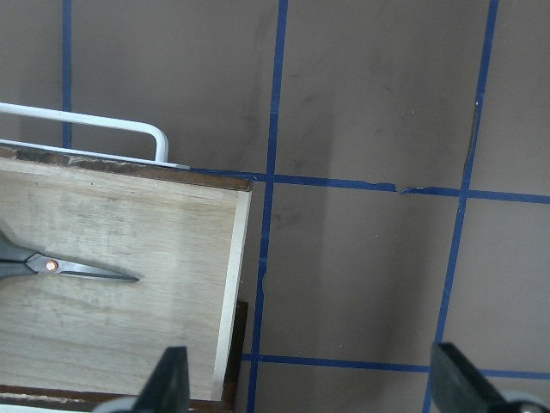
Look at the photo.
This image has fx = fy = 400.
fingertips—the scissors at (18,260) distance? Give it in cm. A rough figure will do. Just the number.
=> 32
